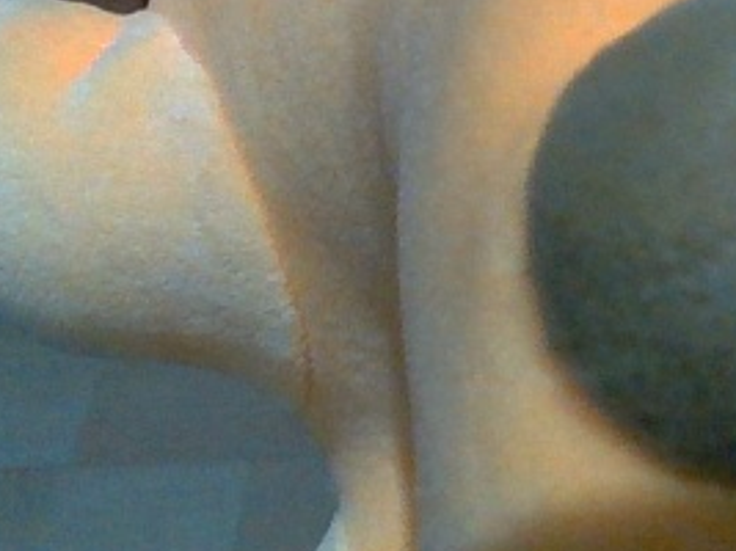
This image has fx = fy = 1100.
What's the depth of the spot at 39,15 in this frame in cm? Looks like 12.6 cm.
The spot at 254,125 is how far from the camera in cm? It's roughly 10.8 cm from the lens.
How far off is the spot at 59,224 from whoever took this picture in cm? Close to 11.5 cm.
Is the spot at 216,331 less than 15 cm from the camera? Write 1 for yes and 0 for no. 1
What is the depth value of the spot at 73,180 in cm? Approximately 11.4 cm.
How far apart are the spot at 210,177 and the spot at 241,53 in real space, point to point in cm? ~1.3 cm
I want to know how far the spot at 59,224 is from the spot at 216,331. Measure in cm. I'd say 1.9 cm.
